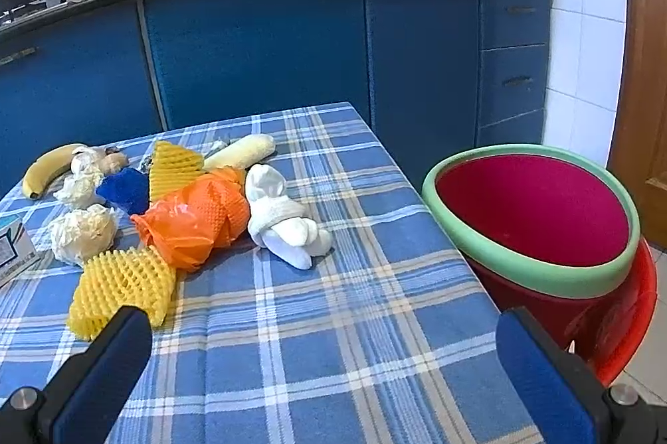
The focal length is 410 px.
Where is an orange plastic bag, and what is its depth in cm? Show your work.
Position in the image: (202, 218)
Edge pixels: (180, 188), (218, 248)
Apparent span = sqrt((218 - 180)^2 + (248 - 188)^2) = 71 px
Real span: about 5.7 cm
Distance from the camera = focal length * real span / apparent span = 410 * 5.7 / 71 = 32.9 cm
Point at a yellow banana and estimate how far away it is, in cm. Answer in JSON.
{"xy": [55, 161], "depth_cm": 50.3}
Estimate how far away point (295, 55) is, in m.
0.81
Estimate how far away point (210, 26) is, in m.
0.70
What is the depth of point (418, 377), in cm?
20.8
